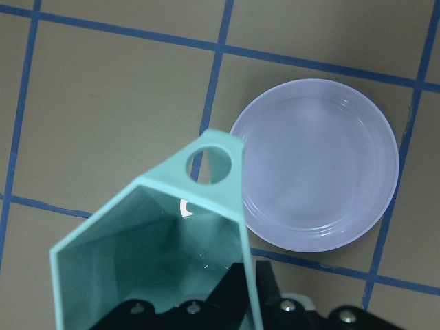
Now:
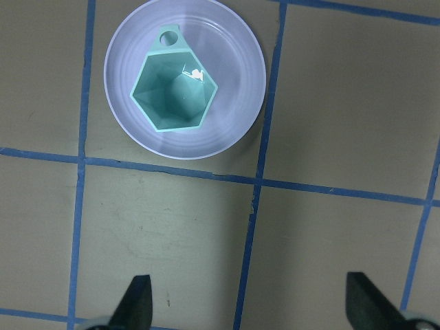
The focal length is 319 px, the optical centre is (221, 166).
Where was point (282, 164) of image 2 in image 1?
[401, 261]
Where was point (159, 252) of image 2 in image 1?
out of view
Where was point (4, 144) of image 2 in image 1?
hidden
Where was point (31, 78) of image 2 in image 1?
[143, 150]
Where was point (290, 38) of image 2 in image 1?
[422, 127]
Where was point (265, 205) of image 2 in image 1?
[378, 303]
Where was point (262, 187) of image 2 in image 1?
[377, 284]
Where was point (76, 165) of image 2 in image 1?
hidden
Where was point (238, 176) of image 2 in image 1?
[350, 269]
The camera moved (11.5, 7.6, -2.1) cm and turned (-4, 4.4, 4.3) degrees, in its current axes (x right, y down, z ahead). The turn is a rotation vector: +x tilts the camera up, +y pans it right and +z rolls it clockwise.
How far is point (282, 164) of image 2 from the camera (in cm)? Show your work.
Match in image 1: (401, 261)
Lens distortion: small
With the camera's turn undone = (401, 261) rotated by (4, -4.4, -4.3) degrees = (373, 222)
Shift in x = 373 − 282 = 91 px
Pixels from centre = 373 − 221 = 152 px
Depth = (focal length × move right − pixels from centre × move ahead) ÷ shift = (319 × 11.5 − 152 × (-2.1)) ÷ 91 = (3668.5 − (-319.2)) ÷ 91 = 3987.7 ÷ 91 = 43.8 cm
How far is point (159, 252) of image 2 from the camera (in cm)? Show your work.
Match in image 1: out of view, so can't triangulate
Depth by eye ≈ 45.3 cm
